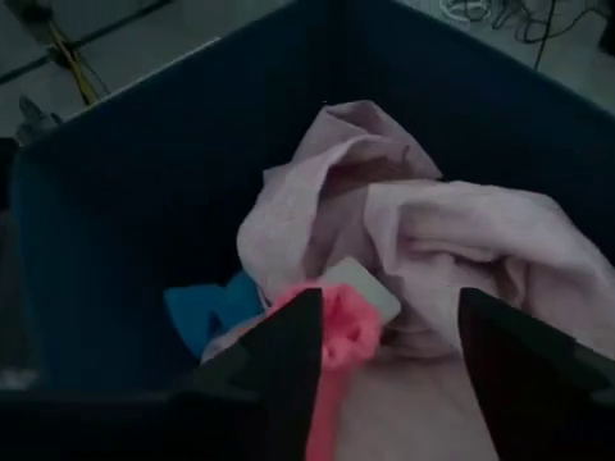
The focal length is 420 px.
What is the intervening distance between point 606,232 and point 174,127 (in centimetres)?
29.0

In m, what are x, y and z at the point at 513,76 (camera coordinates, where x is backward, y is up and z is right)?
(-0.230, 0.090, 0.120)

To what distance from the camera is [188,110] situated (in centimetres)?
30.8

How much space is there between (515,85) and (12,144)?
1.783ft

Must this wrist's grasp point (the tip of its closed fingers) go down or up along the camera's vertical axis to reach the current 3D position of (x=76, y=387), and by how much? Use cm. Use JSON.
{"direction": "down", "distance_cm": 4.5}

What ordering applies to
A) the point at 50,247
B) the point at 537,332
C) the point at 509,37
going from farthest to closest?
the point at 509,37, the point at 50,247, the point at 537,332

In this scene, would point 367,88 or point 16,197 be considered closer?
point 16,197

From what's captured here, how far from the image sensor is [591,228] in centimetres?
22.9

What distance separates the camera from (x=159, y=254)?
35.3cm

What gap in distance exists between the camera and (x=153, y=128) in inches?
11.87

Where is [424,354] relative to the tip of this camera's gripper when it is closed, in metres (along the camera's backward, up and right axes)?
(-0.127, -0.053, 0.046)

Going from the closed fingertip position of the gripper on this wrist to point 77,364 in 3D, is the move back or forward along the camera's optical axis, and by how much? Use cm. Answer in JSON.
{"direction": "forward", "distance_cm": 8.2}

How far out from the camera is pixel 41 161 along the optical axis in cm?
27.6

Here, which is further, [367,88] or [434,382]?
[367,88]

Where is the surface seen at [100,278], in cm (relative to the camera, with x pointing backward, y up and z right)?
(-26.1, -2.9, -12.3)

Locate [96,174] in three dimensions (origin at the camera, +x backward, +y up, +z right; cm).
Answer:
(-29.9, 3.8, -14.3)

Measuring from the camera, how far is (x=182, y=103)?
302 mm

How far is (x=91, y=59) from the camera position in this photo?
7.177 feet

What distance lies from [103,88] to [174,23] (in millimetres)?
552

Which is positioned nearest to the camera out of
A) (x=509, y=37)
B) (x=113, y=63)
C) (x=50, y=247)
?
(x=50, y=247)

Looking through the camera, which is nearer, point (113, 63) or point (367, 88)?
point (367, 88)

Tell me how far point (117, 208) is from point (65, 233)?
0.062m

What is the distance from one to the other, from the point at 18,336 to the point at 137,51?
2111 mm

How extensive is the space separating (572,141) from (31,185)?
0.312 meters

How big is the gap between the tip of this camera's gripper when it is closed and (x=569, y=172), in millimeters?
183

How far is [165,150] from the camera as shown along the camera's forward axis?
1.034 feet

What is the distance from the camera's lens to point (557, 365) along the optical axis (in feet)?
0.201
